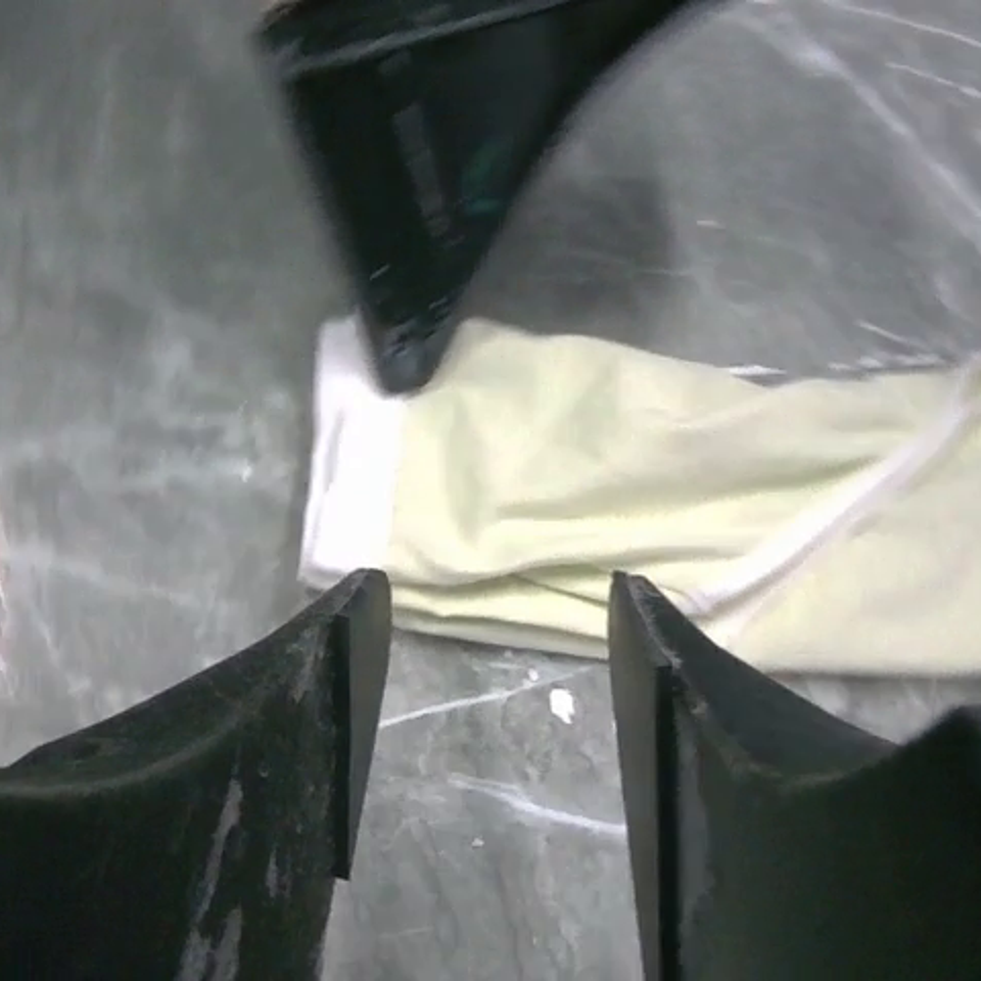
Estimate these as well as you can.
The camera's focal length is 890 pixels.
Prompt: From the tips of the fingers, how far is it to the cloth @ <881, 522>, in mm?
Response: 138 millimetres

